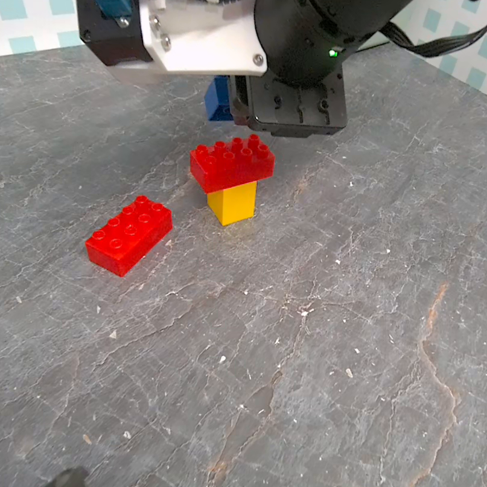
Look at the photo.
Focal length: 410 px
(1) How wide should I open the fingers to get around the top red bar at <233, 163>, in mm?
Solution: roughly 36 mm
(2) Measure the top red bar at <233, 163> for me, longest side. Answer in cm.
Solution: roughly 6.7 cm
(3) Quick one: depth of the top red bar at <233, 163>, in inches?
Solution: roughly 12.8 in
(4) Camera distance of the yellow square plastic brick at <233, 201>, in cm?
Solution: roughly 34.8 cm
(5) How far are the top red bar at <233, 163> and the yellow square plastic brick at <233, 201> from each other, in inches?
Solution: roughly 1.4 in
